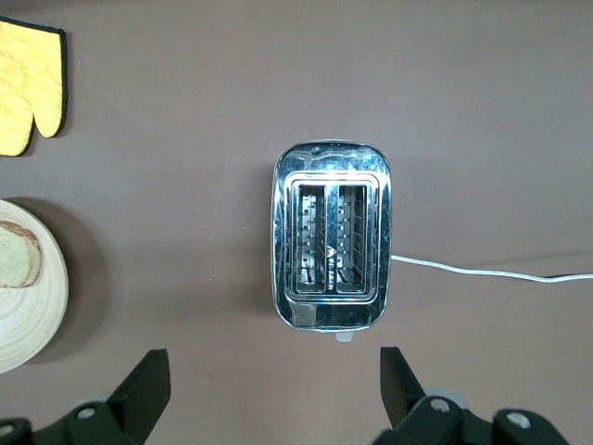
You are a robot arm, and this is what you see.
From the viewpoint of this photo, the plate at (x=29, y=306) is 630 millimetres away.
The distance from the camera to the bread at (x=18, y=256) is 601 millimetres.
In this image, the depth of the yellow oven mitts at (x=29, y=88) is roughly 607 millimetres.
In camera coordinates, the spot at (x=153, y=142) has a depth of 627 millimetres.
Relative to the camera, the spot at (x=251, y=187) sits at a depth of 633 millimetres.
